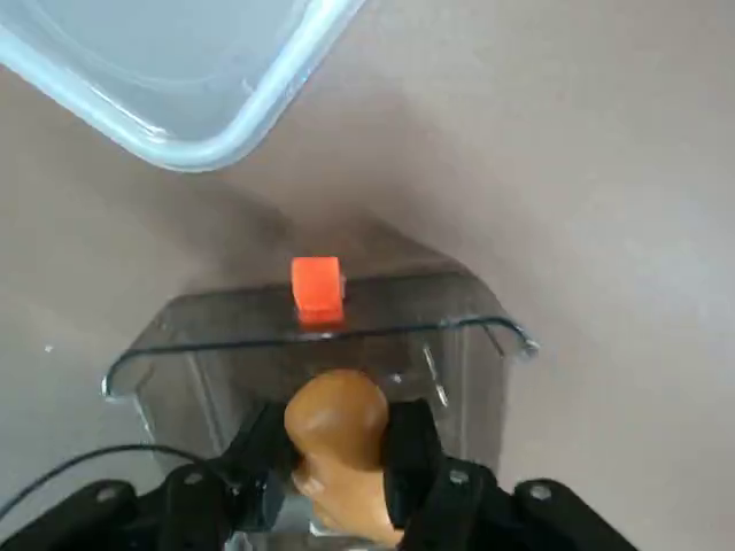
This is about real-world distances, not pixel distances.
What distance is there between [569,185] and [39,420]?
24.1cm

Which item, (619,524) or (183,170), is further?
(619,524)

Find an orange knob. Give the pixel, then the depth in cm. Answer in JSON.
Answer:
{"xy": [316, 288], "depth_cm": 14.0}

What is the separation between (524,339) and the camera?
0.19 meters

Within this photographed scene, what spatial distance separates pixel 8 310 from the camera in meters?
0.17

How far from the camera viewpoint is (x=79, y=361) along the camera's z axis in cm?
18.2

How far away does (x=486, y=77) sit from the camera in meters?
0.14

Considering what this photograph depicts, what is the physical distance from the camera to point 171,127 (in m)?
0.14

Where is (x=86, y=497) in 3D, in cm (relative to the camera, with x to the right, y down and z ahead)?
(-5.8, 4.4, 8.9)

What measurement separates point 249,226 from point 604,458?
0.21m

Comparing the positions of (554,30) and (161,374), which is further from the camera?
(161,374)

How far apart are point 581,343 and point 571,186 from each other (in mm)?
71

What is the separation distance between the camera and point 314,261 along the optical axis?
138mm

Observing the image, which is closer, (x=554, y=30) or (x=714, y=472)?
(x=554, y=30)

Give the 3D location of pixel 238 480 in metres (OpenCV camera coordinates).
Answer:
(-0.031, 0.047, 0.103)

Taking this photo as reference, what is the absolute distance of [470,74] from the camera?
14.3 cm

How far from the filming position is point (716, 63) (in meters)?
0.15

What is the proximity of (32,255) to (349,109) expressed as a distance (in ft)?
0.42

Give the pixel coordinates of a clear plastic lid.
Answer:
(173,69)
